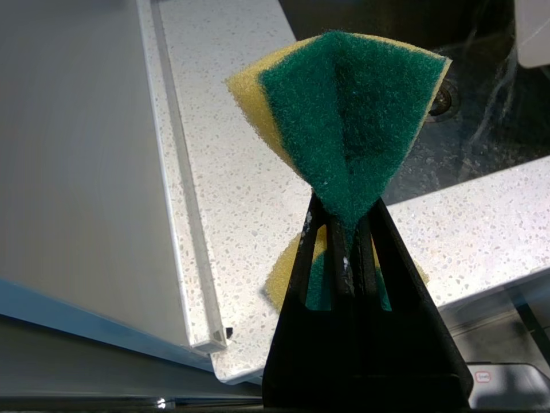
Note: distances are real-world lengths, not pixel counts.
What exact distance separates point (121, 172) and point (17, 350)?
0.360 feet

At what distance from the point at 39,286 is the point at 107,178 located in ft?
0.314

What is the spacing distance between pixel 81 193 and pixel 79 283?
46 millimetres

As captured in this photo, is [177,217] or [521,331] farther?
[521,331]

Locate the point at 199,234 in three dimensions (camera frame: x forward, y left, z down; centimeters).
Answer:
(32.9, 6.3, 2.4)

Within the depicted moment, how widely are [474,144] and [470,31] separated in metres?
0.269

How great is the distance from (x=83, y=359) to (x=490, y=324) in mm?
1101

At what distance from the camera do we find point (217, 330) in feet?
0.953

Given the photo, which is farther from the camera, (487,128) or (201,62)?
(487,128)

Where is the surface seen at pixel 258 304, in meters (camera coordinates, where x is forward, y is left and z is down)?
(0.311, 0.013, 0.081)

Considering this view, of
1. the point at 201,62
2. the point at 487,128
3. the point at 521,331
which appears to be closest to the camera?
the point at 201,62

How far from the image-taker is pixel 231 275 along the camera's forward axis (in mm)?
327

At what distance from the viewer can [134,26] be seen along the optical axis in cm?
41.7

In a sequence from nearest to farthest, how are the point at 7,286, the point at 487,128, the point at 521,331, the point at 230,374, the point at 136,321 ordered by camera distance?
1. the point at 7,286
2. the point at 136,321
3. the point at 230,374
4. the point at 487,128
5. the point at 521,331

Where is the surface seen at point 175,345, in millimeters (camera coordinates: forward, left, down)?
(235, 60, 85)

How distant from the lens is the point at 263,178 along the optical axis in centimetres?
37.2

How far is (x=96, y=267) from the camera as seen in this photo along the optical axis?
0.565 feet

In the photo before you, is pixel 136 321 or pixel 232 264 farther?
pixel 232 264

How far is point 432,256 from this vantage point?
0.307 m

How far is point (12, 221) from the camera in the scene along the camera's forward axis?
12.9 centimetres

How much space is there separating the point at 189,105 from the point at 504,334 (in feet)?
3.347

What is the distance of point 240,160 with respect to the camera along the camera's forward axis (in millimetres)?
385

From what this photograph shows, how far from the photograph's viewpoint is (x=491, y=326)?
3.270 feet
